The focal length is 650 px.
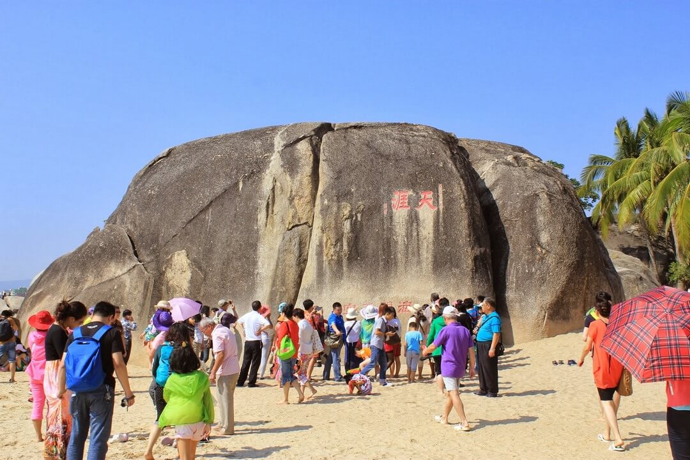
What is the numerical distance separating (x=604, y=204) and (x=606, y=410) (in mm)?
24076

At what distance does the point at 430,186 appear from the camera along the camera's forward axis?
15.2 meters

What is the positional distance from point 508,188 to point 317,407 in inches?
353

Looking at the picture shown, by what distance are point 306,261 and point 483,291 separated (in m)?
4.08

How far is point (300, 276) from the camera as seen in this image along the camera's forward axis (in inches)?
591

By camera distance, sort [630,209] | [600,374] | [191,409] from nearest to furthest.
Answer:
[191,409], [600,374], [630,209]

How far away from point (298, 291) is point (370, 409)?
619 centimetres

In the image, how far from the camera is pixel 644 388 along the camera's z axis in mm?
9859

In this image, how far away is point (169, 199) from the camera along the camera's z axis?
630 inches

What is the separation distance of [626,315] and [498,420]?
3869mm

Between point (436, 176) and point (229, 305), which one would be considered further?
point (436, 176)

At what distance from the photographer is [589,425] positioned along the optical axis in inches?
309

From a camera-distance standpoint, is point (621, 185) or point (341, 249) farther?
point (621, 185)

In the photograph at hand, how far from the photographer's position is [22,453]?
22.9 ft

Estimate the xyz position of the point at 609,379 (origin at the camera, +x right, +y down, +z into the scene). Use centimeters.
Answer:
(269, 153, 663)

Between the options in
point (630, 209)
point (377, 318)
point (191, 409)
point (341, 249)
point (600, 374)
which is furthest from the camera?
point (630, 209)

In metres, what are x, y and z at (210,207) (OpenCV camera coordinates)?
(-3.24, -0.55, 15.65)

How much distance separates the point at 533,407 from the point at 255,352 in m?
4.46

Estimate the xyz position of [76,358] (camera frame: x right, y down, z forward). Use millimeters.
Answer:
(-2200, 1054, 5328)

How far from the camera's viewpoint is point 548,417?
8328 mm

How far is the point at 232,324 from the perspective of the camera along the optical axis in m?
9.15

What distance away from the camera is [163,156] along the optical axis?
17188 millimetres

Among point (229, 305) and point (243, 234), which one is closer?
point (229, 305)
